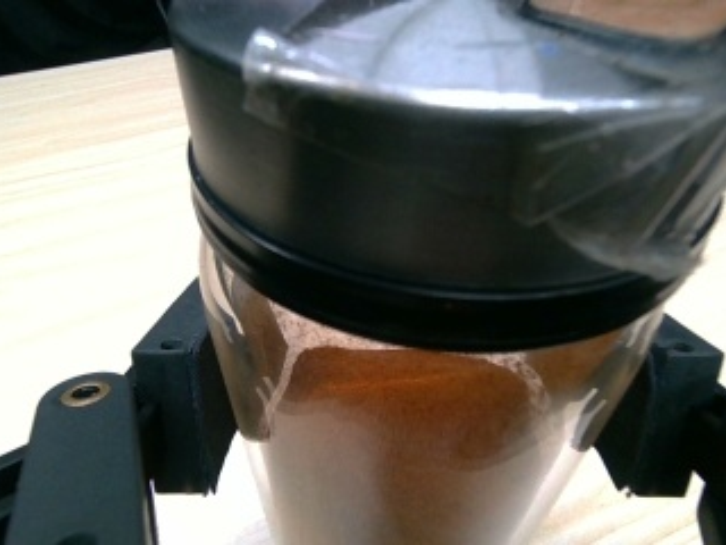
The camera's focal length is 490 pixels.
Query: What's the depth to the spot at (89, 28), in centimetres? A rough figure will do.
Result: 170 centimetres.
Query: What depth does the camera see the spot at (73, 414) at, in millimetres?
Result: 63 millimetres.
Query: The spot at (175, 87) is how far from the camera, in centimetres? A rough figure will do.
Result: 44 centimetres.
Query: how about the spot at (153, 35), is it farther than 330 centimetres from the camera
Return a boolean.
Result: False
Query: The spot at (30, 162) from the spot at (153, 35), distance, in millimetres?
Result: 1844 millimetres.
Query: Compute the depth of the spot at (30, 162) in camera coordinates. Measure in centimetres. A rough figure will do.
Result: 33 centimetres.
